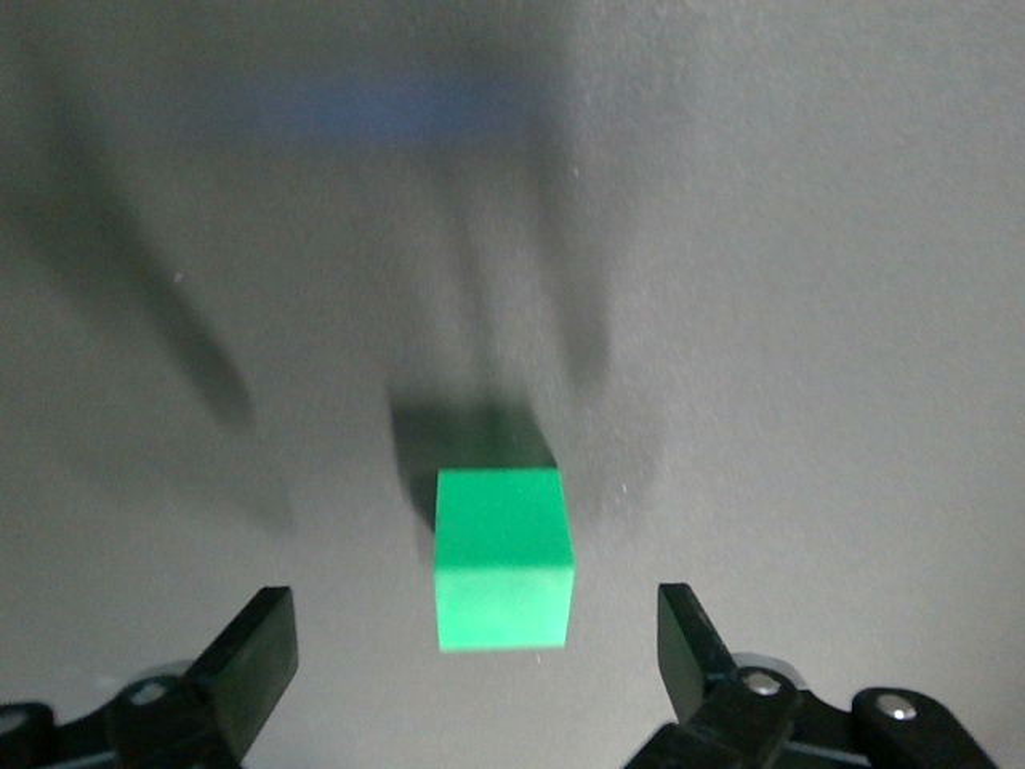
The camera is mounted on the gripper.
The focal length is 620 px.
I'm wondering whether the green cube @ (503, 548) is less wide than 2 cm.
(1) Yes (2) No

2

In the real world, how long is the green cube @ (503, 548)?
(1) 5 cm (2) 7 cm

1

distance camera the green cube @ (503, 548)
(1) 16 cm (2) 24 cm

1

